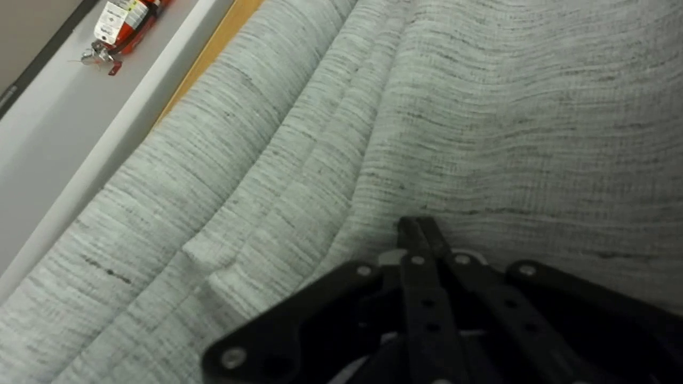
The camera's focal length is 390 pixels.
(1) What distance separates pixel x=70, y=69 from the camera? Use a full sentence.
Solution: The camera is separated from pixel x=70, y=69 by 59.5 inches.
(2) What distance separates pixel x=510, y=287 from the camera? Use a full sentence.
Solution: The camera is separated from pixel x=510, y=287 by 4.1 inches.
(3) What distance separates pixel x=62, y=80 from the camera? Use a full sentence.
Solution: The camera is separated from pixel x=62, y=80 by 58.9 inches.
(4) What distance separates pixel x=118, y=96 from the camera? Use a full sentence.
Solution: The camera is separated from pixel x=118, y=96 by 56.0 inches.
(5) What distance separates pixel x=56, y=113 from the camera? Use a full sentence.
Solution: The camera is separated from pixel x=56, y=113 by 56.6 inches.
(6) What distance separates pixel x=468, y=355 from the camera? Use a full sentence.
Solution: The camera is separated from pixel x=468, y=355 by 3.4 inches.
